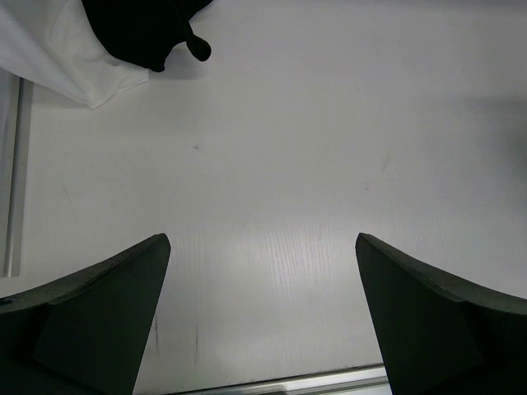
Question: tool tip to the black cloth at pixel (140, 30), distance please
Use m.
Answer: 0.316 m

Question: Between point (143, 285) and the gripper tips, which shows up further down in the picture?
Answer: point (143, 285)

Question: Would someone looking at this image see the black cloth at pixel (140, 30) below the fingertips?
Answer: no

